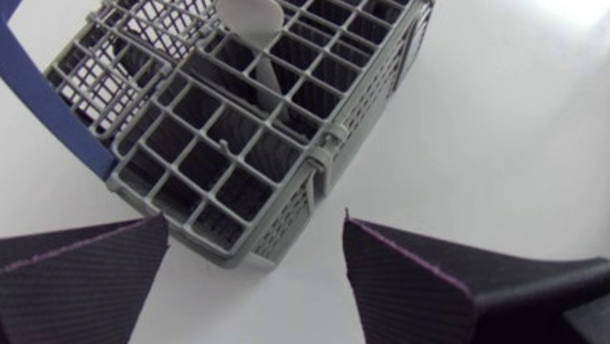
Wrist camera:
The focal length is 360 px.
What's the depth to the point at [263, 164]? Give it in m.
The point at [263, 164] sits about 0.145 metres away.
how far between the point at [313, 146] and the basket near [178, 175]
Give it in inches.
Straight line: 2.0 inches.
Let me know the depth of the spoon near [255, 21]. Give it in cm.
Close to 14.2 centimetres.
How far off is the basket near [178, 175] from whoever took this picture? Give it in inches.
Roughly 5.1 inches from the viewpoint.
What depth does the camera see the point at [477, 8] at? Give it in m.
Depth: 0.299 metres.
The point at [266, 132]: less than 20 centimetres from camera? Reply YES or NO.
YES
